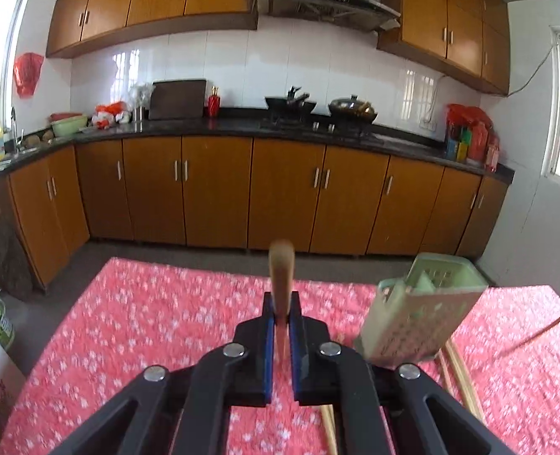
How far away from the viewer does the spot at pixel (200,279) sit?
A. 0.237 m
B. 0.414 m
B
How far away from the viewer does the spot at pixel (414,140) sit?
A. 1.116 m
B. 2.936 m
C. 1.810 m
C
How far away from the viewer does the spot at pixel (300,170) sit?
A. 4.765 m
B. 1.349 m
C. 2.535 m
B
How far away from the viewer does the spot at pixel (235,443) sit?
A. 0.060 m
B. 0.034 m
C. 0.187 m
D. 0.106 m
C
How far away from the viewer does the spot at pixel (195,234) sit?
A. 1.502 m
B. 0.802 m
A
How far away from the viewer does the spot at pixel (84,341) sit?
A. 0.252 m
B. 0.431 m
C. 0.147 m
A
